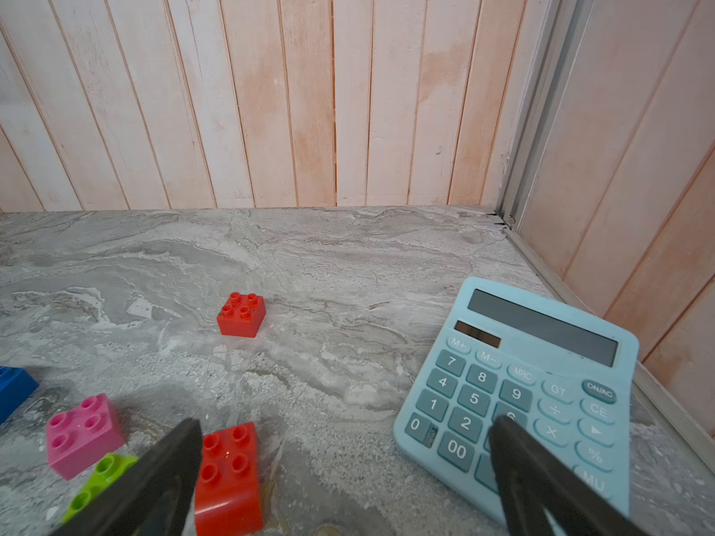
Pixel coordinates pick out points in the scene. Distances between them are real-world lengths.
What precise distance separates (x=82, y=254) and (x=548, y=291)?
560mm

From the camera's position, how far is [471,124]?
427 millimetres

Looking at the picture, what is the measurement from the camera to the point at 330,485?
0.180 meters

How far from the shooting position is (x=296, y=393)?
0.227 metres

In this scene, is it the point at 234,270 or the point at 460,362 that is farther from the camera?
the point at 234,270

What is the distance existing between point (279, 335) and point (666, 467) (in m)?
0.277

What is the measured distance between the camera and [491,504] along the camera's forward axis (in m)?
0.164

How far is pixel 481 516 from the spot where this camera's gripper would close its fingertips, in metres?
0.130

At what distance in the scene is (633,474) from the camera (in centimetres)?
18.6

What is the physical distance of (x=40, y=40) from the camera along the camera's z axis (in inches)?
14.47

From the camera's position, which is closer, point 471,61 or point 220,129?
point 471,61

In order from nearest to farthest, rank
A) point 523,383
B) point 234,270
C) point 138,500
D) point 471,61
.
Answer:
1. point 138,500
2. point 523,383
3. point 234,270
4. point 471,61

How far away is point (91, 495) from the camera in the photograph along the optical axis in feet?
0.513

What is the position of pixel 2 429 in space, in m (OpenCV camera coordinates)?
(-0.250, 0.106, 0.203)

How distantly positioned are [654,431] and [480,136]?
1.183ft

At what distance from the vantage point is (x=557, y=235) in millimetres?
373

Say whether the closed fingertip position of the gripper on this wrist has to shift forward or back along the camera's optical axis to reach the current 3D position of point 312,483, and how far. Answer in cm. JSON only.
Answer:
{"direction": "forward", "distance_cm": 8.5}

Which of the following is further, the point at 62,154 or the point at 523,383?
the point at 62,154

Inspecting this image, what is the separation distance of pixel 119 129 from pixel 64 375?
0.344m

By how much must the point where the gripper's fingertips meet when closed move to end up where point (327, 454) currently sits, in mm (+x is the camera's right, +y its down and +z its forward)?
(-17, 62, 98)

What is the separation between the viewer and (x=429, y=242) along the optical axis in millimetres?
397

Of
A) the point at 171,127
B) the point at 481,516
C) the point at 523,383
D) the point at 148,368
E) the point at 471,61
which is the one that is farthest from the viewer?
the point at 171,127

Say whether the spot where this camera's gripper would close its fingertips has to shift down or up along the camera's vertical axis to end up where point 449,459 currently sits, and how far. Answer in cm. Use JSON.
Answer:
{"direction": "down", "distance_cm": 5.6}

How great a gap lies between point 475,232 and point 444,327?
0.219 meters

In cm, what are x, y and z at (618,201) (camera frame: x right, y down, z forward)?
(25.3, -6.0, 29.8)

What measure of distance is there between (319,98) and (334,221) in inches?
6.19

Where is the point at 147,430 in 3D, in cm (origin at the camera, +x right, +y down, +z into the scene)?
(-14.5, 10.5, 20.3)
